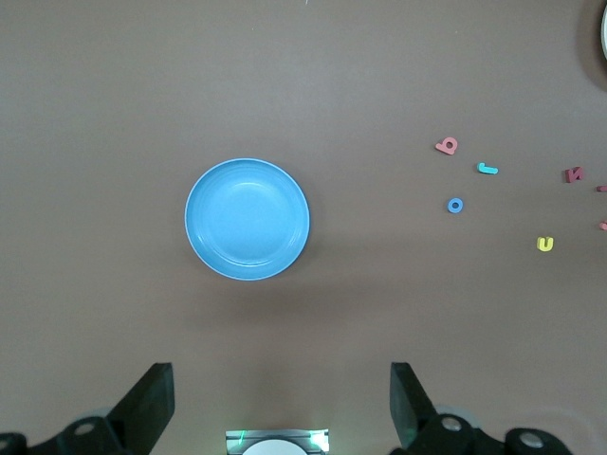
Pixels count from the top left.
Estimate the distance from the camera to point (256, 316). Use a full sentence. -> The camera sees point (256, 316) at a depth of 64.4 cm.
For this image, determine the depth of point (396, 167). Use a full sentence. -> In camera coordinates, point (396, 167) has a depth of 59.7 cm.
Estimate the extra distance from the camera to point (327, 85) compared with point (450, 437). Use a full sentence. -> The depth gap between point (450, 437) and the farther point (327, 85) is 47.0 cm.
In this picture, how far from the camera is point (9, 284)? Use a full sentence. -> From the lens, point (9, 284) is about 62.2 cm away.
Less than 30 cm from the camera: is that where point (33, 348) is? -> no
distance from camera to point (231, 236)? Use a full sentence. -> Looking through the camera, point (231, 236) is about 61.0 cm away.
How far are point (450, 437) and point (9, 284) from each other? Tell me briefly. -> Straight-line distance, point (450, 437) to point (9, 284): 75.6 cm.
